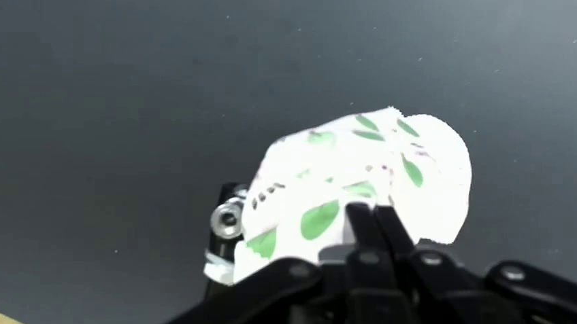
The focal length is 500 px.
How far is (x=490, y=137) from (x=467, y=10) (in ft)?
0.388

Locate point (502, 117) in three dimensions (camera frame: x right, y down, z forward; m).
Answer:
(0.199, -0.041, 0.468)

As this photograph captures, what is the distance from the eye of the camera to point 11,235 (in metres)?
0.509

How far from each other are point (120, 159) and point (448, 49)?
0.325 metres

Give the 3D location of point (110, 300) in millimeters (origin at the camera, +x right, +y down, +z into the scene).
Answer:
(-190, 148, 526)

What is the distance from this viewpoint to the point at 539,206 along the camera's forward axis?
1.607ft

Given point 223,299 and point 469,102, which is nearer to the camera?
point 223,299

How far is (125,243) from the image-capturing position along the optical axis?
20.03 inches

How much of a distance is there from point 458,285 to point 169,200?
41.4 centimetres

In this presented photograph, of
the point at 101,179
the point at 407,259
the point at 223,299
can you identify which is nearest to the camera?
the point at 223,299

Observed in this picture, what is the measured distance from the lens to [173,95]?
18.49 inches

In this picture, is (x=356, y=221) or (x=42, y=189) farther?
(x=42, y=189)

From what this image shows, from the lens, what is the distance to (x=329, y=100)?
46.7 cm

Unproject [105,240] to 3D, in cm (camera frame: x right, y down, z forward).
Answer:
(-18.8, 8.1, 50.9)

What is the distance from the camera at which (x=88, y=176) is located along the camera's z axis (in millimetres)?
492

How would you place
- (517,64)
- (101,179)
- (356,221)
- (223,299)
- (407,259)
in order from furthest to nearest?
(101,179) > (517,64) > (356,221) > (407,259) > (223,299)

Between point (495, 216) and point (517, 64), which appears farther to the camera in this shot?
point (495, 216)

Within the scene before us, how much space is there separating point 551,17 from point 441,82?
0.106 metres

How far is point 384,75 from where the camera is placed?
1.512 feet

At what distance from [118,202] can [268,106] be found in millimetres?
179

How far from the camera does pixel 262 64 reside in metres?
0.461

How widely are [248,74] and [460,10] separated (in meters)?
0.196

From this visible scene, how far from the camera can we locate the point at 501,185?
48.5cm
